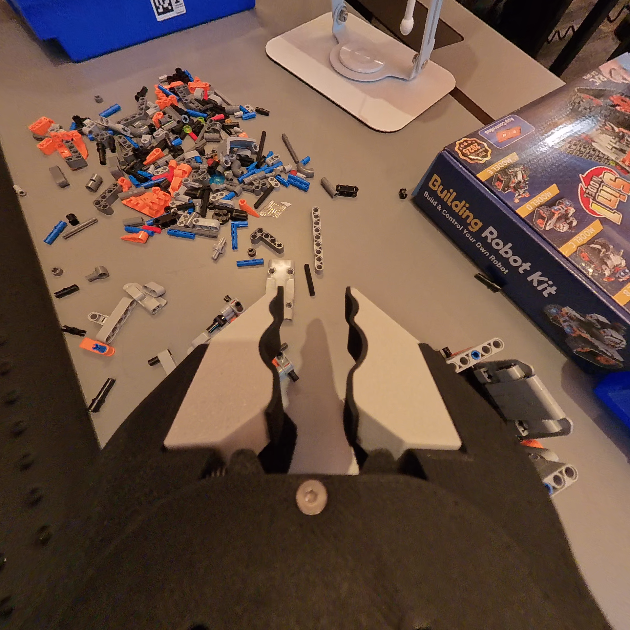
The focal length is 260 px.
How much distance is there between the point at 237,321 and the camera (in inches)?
4.08

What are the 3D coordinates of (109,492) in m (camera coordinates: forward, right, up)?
(0.053, -0.041, -0.036)

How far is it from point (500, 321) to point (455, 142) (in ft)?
0.533

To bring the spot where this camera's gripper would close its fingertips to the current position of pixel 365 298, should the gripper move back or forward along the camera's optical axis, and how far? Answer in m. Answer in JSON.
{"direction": "back", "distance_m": 0.035}

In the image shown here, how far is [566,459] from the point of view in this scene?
0.658 feet

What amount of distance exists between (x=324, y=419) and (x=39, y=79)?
492mm

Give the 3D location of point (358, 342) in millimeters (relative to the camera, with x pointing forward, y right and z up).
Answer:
(104, 17, -11)

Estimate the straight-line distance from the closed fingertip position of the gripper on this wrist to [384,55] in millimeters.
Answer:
408

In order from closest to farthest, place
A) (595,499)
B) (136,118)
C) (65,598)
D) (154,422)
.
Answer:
(65,598) < (154,422) < (595,499) < (136,118)

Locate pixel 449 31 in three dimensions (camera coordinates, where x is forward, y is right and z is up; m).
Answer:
(0.407, 0.206, 0.435)

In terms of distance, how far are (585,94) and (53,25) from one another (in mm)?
566

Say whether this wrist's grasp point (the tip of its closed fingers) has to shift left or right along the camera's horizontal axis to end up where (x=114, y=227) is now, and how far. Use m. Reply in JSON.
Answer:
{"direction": "left", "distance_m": 0.186}

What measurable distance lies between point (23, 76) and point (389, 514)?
53.5cm

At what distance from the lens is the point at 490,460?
5.9cm

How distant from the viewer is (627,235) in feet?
0.674

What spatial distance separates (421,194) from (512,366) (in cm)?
18.5

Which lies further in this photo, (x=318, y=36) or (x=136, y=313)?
(x=318, y=36)

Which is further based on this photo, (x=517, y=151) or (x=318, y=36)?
(x=318, y=36)

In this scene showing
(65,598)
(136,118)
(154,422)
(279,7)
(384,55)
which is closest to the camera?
(65,598)

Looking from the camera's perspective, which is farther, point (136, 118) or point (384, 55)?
point (384, 55)

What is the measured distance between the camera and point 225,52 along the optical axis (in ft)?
1.147

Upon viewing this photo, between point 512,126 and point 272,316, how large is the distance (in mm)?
297

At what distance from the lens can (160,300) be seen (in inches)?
8.69

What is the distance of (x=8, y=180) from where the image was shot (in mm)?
248

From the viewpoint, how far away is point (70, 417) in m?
0.178

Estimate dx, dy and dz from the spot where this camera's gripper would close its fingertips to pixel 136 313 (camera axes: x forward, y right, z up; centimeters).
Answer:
(6.6, -14.8, -1.4)

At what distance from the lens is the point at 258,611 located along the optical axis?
3.7cm
